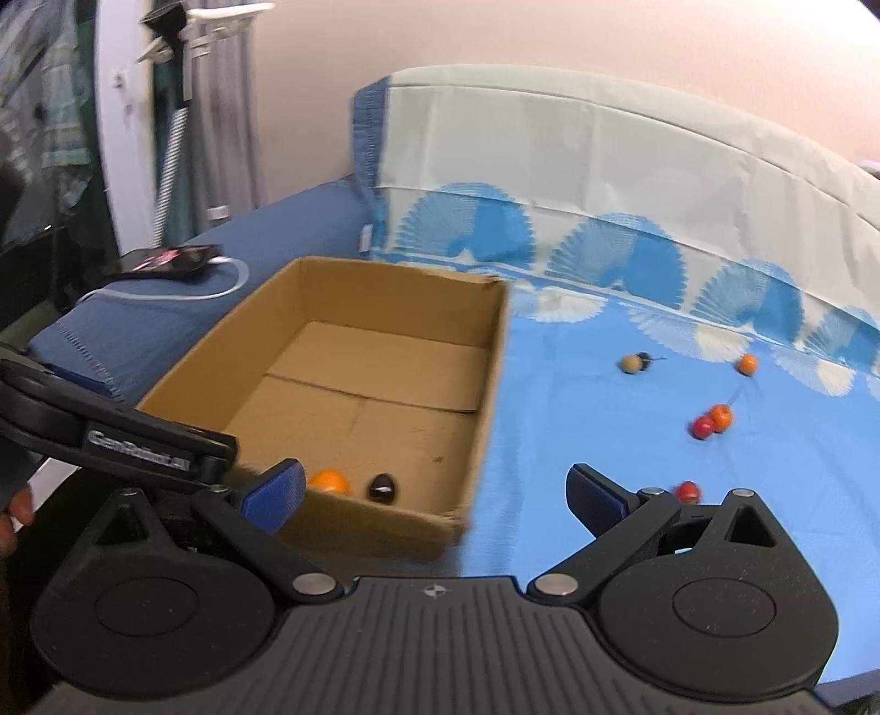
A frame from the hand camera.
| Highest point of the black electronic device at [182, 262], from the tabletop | 19.4 cm |
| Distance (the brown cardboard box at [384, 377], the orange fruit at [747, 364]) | 57.9 cm |
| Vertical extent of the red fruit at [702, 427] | 1.8 cm |
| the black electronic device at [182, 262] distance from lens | 41.9 cm |
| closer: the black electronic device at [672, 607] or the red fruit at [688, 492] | the black electronic device |
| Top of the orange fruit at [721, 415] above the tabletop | 2.2 cm |
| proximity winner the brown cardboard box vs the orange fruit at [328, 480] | the orange fruit |
